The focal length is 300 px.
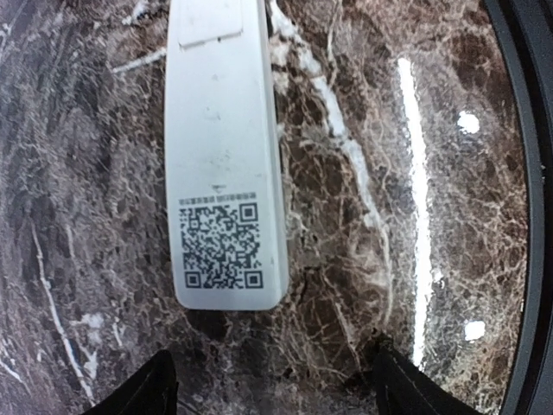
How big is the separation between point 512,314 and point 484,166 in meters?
0.060

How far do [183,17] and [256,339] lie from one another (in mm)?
124

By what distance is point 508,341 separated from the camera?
8.5cm

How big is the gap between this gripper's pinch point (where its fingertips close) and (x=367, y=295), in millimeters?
40

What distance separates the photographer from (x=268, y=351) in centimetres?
10.5

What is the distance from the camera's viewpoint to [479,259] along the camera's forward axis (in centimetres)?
8.9

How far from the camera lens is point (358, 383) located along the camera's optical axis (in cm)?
9.7

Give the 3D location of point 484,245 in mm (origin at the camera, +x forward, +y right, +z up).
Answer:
(89, 79, -14)

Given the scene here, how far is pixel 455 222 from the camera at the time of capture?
0.092 meters

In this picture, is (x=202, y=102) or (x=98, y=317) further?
(x=98, y=317)

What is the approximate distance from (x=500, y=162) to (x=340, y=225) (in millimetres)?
69

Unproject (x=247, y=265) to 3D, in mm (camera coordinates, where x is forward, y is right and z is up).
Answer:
(85, -6, -17)

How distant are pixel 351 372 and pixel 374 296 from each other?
3.2 cm

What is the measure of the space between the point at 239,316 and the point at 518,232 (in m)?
0.114

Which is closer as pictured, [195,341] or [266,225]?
[266,225]

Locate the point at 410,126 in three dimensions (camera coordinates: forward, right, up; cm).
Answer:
(9.6, 5.1, 2.9)

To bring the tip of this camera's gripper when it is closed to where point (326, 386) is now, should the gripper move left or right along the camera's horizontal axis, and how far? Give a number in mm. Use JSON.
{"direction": "right", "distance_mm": 20}

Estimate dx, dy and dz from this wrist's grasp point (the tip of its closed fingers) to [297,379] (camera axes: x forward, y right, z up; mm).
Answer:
(10, 9, -13)

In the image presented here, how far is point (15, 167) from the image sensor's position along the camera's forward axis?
139 mm

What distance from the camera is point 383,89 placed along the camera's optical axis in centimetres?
9.8

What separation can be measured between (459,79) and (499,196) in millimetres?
47

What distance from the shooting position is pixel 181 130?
9.0 centimetres

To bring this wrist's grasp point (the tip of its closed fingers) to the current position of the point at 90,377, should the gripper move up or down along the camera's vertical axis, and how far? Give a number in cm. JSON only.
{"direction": "down", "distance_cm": 3.9}

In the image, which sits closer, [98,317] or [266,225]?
[266,225]

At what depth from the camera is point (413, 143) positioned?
9.6 centimetres
